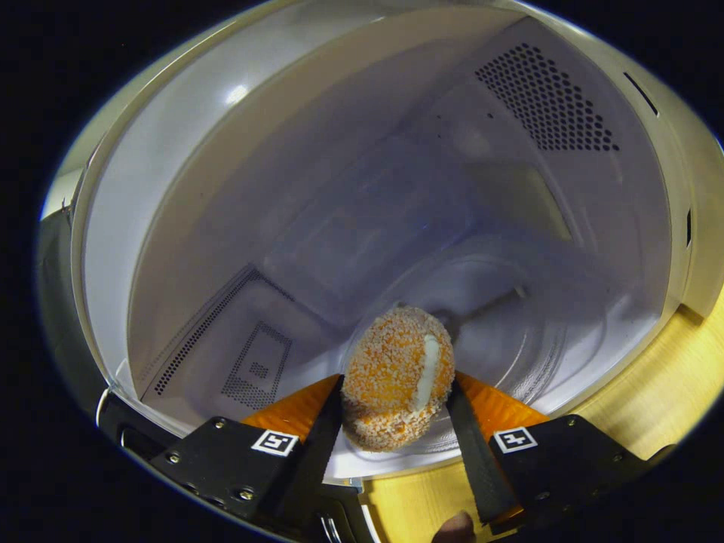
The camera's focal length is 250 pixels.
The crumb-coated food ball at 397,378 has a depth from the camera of 9.7 centimeters.
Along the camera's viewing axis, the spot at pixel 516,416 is 6.4 centimeters out.
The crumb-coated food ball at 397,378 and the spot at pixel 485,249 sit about 19.1 centimeters from each other.
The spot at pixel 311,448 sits 6.4 centimeters from the camera.
